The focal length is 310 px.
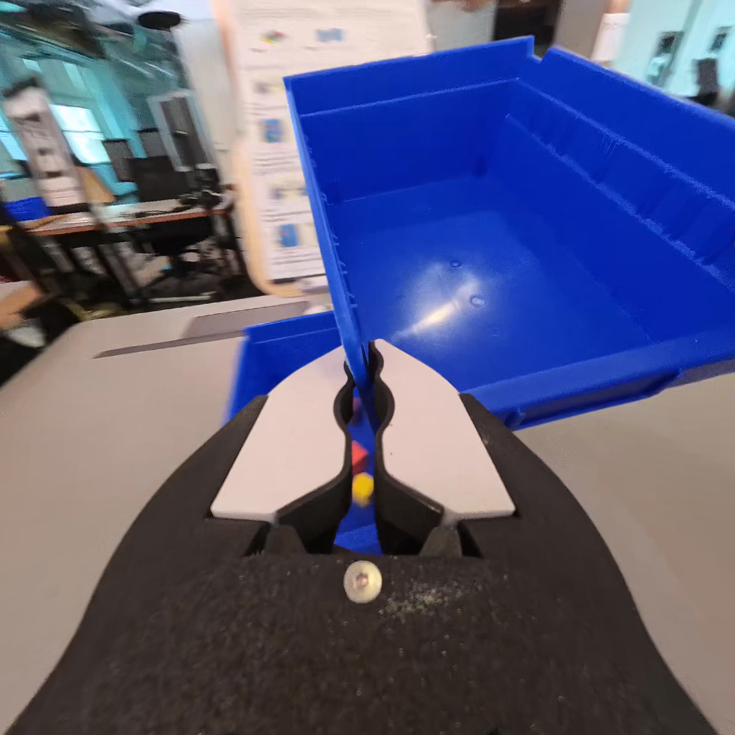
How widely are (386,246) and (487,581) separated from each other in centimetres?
27.1

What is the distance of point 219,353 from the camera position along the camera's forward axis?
22.00 inches

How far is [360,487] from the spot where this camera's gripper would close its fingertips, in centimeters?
20.8

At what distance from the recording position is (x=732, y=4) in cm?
393.6

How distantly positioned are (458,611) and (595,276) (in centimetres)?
27.1

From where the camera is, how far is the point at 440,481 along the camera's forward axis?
6.9 centimetres

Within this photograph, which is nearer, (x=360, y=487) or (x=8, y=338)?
(x=360, y=487)

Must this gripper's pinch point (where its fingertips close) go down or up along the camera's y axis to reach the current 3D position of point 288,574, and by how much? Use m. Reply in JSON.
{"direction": "down", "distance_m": 0.043}

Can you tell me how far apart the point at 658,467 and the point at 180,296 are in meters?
2.974

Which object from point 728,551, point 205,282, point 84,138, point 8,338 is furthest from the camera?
point 84,138

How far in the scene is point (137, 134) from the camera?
8.450 ft

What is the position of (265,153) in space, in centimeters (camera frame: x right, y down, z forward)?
(-14.2, -29.9, 43.1)

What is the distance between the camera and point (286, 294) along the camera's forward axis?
1.500 ft

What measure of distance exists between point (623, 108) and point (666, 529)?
337 mm

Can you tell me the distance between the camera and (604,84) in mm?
206

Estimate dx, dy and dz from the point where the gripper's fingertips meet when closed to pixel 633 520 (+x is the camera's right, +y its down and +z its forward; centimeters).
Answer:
(24.6, 15.0, 14.0)

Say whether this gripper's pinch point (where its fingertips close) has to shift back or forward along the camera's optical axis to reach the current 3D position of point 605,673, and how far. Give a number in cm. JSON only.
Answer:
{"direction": "back", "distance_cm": 10.3}

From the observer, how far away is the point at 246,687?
0.128 ft

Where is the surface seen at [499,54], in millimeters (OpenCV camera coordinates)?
(108, -256, 252)

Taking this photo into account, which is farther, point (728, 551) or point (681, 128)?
point (728, 551)

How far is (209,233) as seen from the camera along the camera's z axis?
7.390ft

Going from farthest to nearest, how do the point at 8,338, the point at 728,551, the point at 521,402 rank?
the point at 8,338 > the point at 728,551 > the point at 521,402

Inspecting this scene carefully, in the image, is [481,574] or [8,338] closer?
[481,574]

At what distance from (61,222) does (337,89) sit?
2815 millimetres

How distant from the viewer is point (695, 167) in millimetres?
170

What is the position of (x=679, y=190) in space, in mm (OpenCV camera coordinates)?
(180, -102, 178)

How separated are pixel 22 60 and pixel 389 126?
24.641 ft
